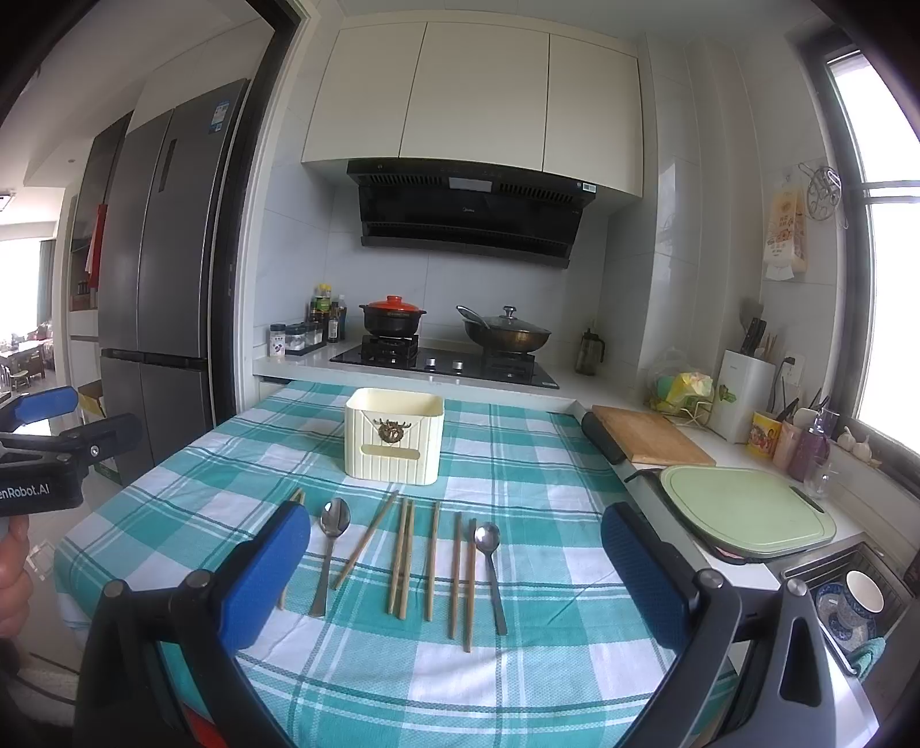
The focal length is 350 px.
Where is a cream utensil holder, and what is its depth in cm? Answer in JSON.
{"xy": [394, 430], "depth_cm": 55.2}
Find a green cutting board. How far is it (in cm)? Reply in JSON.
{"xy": [746, 510], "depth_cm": 41.3}
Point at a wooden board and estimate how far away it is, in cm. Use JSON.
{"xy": [650, 440], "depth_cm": 67.6}
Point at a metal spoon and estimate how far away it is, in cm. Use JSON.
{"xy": [337, 518], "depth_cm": 44.3}
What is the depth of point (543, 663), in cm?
26.7
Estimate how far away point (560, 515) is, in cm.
53.5
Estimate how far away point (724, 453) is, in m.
0.70
